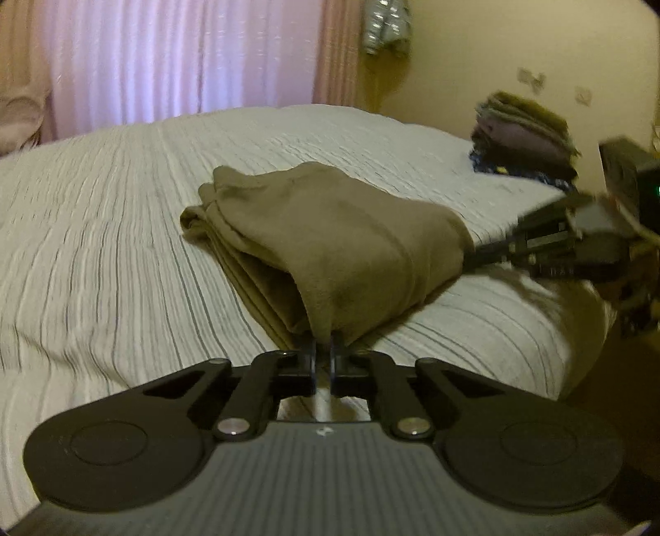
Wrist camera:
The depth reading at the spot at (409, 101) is 7.0 feet.
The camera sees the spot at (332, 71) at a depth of 6.1 feet.
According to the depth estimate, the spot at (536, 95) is 4.4 feet from the camera.
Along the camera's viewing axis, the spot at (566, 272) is 0.7 feet out.
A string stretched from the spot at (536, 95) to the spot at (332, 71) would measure 4.5 feet.
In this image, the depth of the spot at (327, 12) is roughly 5.2 feet.
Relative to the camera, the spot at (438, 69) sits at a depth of 5.9 feet.
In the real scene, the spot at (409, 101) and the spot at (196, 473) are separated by 8.4 feet, point to point.
